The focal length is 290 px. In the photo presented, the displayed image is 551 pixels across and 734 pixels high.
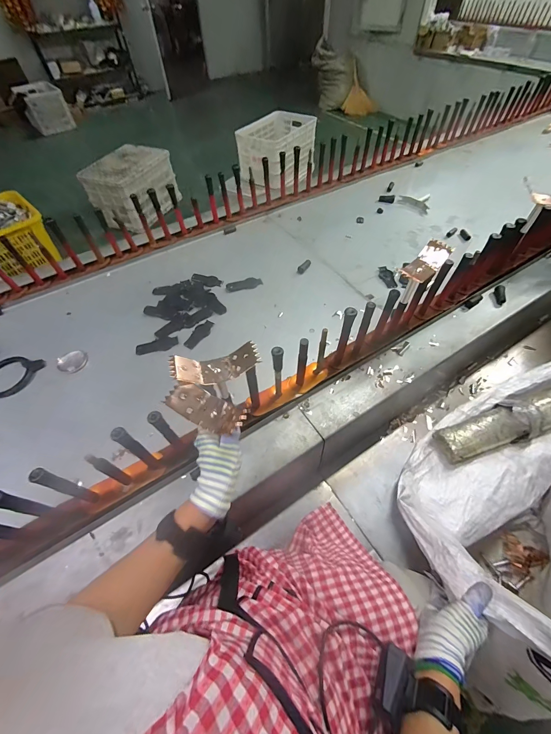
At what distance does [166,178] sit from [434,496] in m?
2.692

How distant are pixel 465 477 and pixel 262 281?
68.8 cm

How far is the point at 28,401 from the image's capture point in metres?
0.620

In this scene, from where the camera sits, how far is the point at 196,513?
0.358 m

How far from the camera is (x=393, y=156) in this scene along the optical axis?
3.814 ft

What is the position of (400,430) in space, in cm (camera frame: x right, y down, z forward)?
(31.6, 16.1, 74.7)

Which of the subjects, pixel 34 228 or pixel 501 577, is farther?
pixel 34 228

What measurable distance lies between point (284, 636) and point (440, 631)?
9.08 inches

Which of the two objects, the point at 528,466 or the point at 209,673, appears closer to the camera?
the point at 209,673

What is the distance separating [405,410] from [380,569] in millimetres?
369

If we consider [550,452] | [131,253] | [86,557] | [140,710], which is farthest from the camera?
[131,253]

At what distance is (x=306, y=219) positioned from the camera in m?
0.999

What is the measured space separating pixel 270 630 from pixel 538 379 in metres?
0.817

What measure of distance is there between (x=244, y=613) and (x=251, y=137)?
2332mm

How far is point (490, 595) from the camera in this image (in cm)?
45.2

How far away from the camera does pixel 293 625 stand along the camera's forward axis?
1.273 feet

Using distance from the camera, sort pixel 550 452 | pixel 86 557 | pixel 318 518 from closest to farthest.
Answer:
pixel 86 557
pixel 318 518
pixel 550 452

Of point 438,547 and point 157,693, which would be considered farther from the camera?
point 438,547

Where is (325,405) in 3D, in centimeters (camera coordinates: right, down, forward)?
(10.1, 7.7, 59.8)

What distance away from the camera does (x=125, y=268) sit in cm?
84.3

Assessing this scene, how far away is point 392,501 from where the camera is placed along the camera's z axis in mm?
652

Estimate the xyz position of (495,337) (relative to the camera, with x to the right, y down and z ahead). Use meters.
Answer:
(0.660, -0.088, 0.883)

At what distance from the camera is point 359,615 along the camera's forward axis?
450mm
